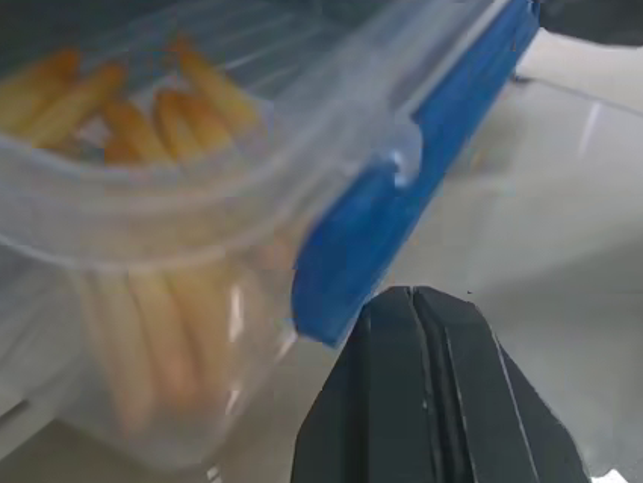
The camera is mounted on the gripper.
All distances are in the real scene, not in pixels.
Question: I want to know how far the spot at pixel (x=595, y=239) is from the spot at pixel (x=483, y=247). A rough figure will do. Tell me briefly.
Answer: Around 0.04 m.

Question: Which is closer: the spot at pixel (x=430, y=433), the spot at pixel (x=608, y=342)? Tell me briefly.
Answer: Looks like the spot at pixel (x=430, y=433).

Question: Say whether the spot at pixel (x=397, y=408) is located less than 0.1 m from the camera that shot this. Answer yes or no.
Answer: Yes

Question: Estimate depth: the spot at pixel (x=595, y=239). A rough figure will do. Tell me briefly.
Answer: Its depth is about 0.21 m.

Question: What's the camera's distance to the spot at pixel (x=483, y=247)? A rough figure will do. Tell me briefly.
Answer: About 0.20 m.

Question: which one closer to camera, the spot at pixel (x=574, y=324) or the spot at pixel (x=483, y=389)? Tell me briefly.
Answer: The spot at pixel (x=483, y=389) is in front.

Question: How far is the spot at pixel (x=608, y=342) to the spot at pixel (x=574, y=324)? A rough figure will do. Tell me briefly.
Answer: 0.01 m or so.

